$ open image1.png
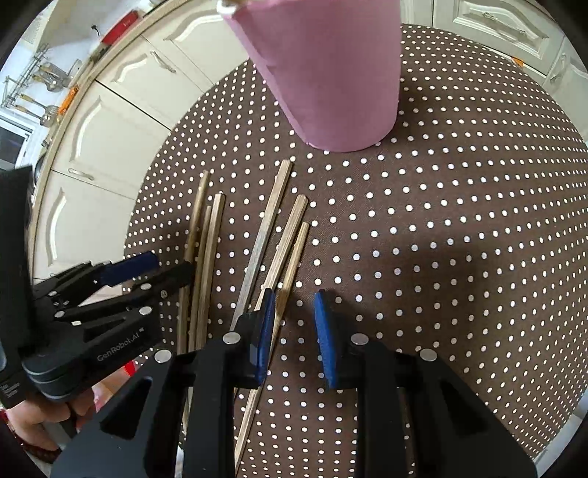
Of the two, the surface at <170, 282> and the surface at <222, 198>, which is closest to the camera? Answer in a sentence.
Weighing the surface at <170, 282> against the surface at <222, 198> for camera distance, the nearer is the surface at <170, 282>.
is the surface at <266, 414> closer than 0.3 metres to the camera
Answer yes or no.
Yes
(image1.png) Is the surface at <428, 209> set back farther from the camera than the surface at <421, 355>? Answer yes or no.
Yes
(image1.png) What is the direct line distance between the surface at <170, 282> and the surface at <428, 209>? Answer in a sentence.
The estimated distance from the surface at <428, 209> to the surface at <170, 282> is 0.155 metres.
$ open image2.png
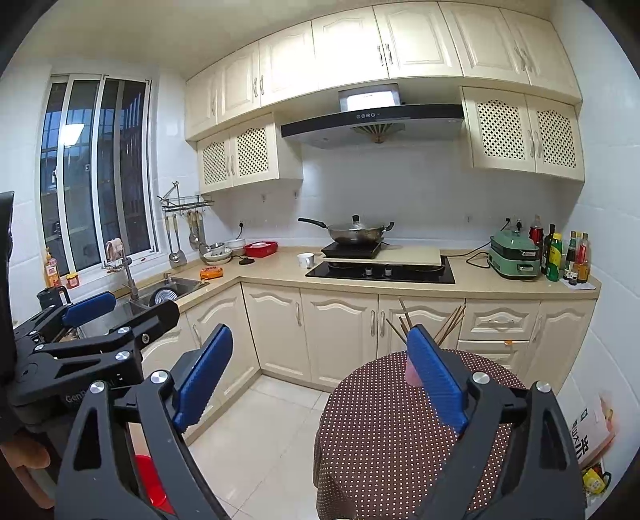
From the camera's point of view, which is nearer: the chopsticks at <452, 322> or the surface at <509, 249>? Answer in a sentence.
Depth-wise, of the chopsticks at <452, 322> and the surface at <509, 249>, the nearer is the chopsticks at <452, 322>.
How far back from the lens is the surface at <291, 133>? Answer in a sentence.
In this image, the depth of the surface at <291, 133> is roughly 1.096 metres.
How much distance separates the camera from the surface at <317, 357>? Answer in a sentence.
Looking through the camera, the surface at <317, 357> is about 1.330 metres away.
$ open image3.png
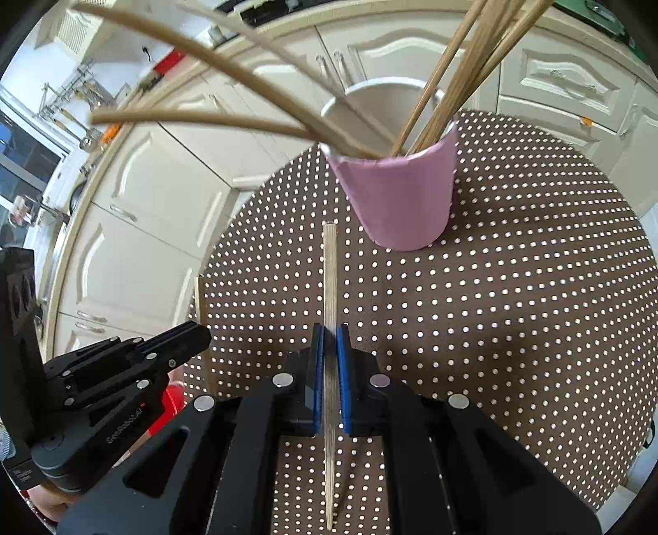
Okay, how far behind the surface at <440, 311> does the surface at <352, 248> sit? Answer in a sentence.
The depth offset of the surface at <352, 248> relative to the surface at <440, 311> is 0.041 metres.
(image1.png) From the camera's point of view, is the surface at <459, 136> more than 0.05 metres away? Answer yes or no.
Yes
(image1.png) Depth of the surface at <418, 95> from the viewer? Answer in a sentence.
From where the picture was taken, the surface at <418, 95> is about 0.125 metres away.
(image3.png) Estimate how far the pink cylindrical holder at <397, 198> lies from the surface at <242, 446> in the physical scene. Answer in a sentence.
Measured point to point, the surface at <242, 446> and the pink cylindrical holder at <397, 198> are 0.131 metres apart.
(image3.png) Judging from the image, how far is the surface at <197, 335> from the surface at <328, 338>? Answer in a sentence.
The surface at <197, 335> and the surface at <328, 338> are 0.092 metres apart.
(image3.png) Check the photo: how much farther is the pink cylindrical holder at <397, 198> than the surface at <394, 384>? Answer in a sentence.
Behind the surface at <394, 384>, at a greater camera distance, sits the pink cylindrical holder at <397, 198>, by 0.055 metres.
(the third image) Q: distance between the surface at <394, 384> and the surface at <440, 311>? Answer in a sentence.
The surface at <440, 311> lies at a distance from the surface at <394, 384> of about 0.117 metres.
